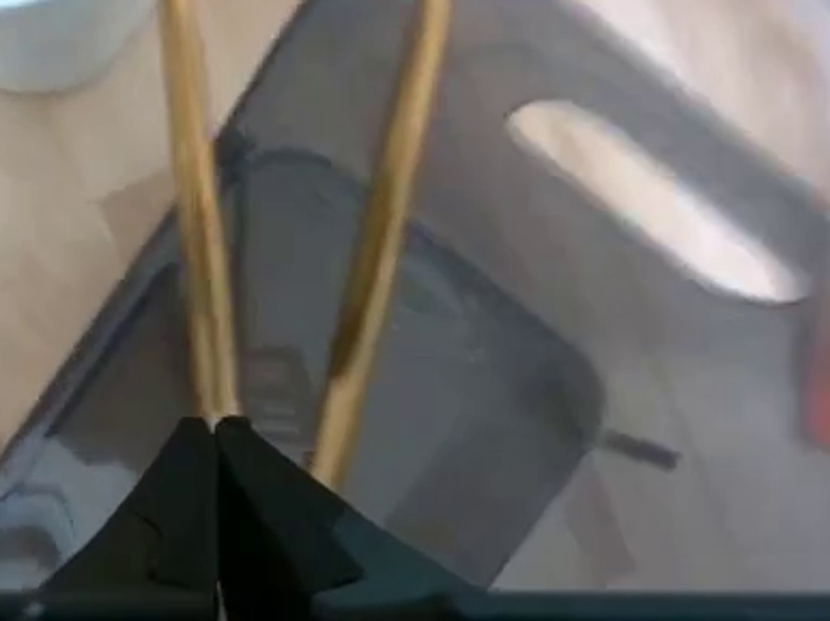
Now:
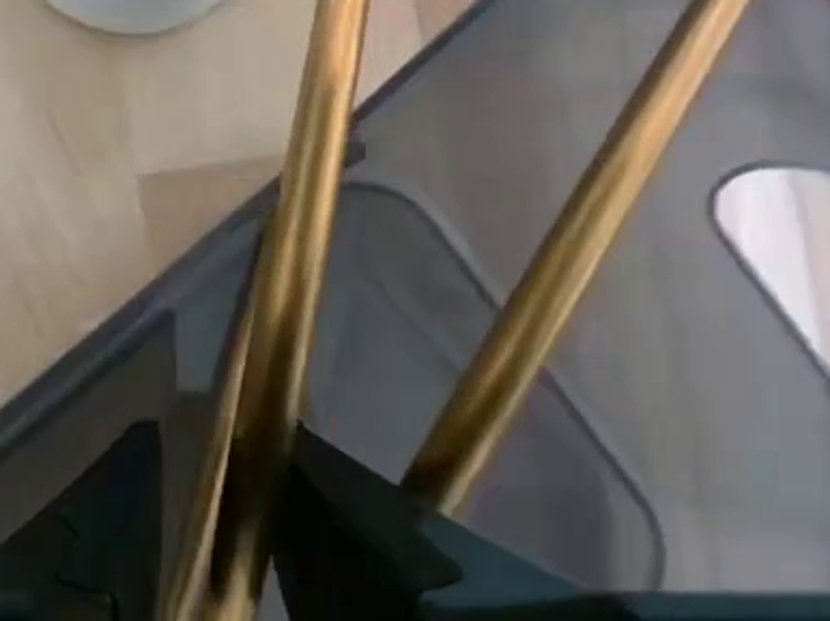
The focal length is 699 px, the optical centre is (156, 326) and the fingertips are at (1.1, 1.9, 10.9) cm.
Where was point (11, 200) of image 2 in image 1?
[2, 247]
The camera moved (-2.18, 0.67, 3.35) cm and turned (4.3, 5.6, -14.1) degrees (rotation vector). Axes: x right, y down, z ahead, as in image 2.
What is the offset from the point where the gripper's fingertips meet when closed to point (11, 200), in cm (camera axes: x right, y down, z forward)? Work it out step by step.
Match in image 1: (2, 247)
Lens distortion: small
With the camera's turn undone = (2, 247) rotated by (-4.3, -5.6, 14.1) degrees = (-51, 254)
Shift in x = -51 - 11 = -62 px
Pixels from centre = -51 - 156 = -207 px
Depth = (focal length · move right - pixels from centre · move ahead) / shift = (699 · (-2.18) - (-207) · 3.35) / (-62) = (-1523.82 - (-693.45)) / (-62) = -830.37 / (-62) = 13.4 cm
Right of the camera = (x - centre x) · depth / focal length = (11 - 156) · 13.4 / 699 = -2.8 cm
Down from the camera = (y - centre y) · depth / focal length = (200 - 326) · 13.4 / 699 = -2.4 cm
Offset = (right, down, depth) - fingertips = (-2.8, -2.4, 13.4) - (1.1, 1.9, 10.9) = (-3.9, -4.3, 2.5) cm
Between the fingers? no
